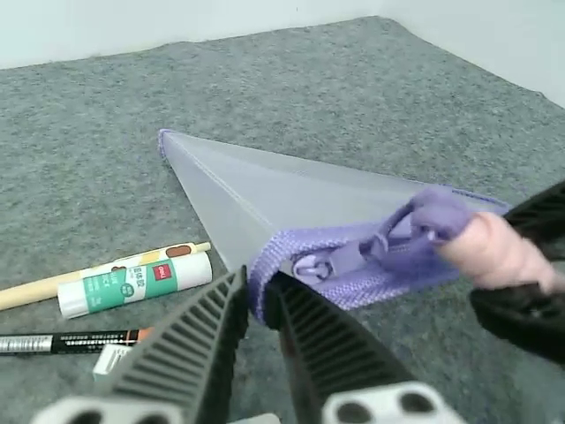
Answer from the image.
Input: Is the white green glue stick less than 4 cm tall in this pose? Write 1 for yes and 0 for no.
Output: 1
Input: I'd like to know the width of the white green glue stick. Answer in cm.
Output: 1.9 cm
